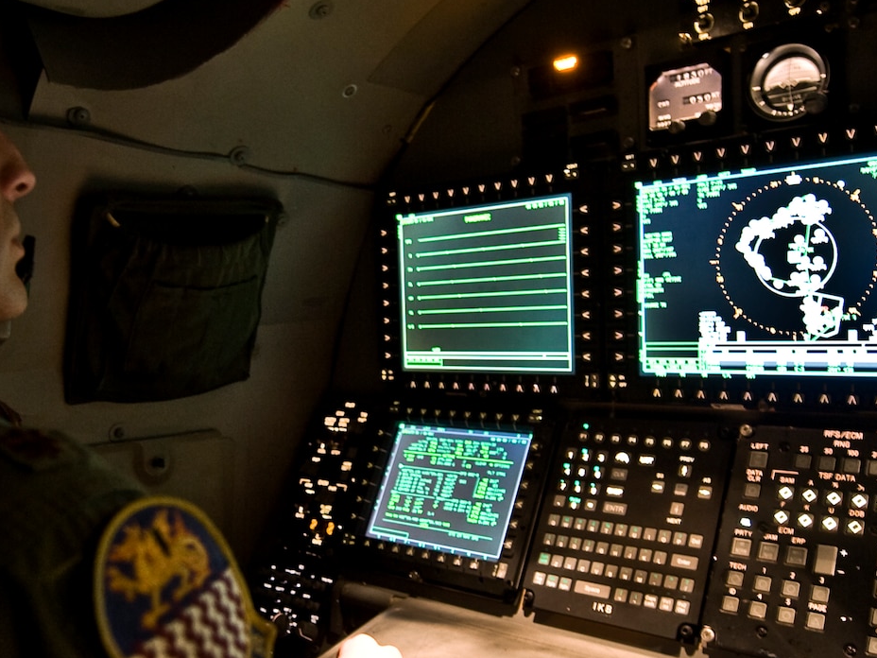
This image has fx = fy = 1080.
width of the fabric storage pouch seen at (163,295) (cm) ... 27
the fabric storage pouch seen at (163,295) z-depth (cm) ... 124
